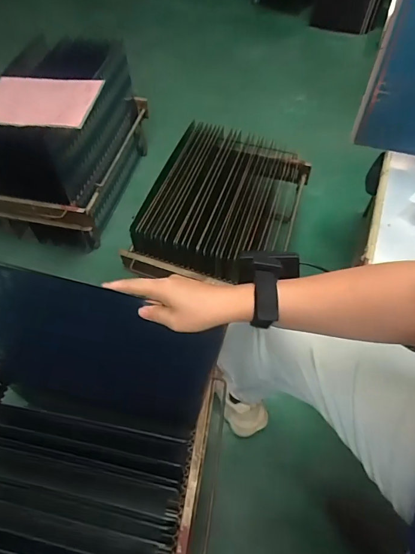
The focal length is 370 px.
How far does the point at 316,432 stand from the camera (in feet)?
2.951

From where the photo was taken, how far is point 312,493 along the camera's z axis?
0.848 meters

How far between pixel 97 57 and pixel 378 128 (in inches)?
35.07

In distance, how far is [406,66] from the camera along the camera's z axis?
595mm

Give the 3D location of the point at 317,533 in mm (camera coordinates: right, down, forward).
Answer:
(216, 503, 811)

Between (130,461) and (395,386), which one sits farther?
(130,461)

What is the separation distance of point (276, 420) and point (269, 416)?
2.3 centimetres

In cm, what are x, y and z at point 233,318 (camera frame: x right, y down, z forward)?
(2.7, 4.2, 40.5)

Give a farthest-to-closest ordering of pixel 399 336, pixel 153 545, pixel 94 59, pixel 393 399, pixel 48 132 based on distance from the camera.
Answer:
pixel 94 59 > pixel 48 132 > pixel 153 545 > pixel 393 399 > pixel 399 336

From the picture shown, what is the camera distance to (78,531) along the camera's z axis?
604mm

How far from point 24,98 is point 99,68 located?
1.170 feet

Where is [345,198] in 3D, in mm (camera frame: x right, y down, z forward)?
(456, -265, 1233)

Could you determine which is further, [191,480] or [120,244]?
[120,244]

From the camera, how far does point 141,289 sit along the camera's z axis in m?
0.428

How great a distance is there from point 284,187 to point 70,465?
0.909m

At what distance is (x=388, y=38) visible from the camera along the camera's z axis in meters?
0.583

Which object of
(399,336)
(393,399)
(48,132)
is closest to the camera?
(399,336)

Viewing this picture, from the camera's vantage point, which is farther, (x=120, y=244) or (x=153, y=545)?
(x=120, y=244)

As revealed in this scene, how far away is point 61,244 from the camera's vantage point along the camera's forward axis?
1180mm

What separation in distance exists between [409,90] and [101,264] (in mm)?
907

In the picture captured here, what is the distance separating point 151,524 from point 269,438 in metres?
0.360

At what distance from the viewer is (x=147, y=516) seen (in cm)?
63.3

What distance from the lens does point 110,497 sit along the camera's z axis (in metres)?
0.639
